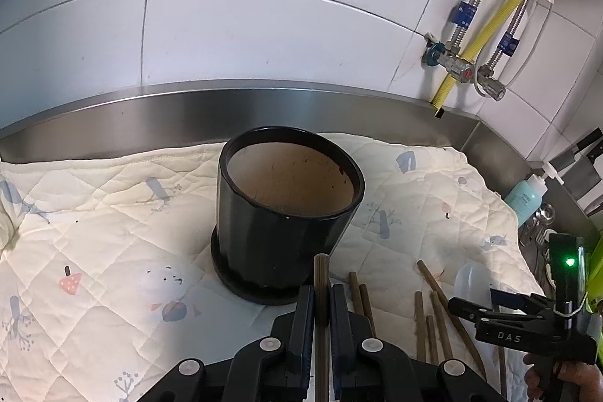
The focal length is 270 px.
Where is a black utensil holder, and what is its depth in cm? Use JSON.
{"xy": [280, 225], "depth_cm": 15.0}
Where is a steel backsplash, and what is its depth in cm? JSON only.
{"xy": [324, 108], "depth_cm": 30.5}
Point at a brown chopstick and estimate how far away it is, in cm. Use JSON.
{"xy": [322, 273], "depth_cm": 12.4}
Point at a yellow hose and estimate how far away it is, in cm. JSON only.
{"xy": [497, 26], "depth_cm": 27.0}
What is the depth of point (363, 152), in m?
0.365
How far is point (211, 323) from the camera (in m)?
0.191
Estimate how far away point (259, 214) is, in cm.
14.8
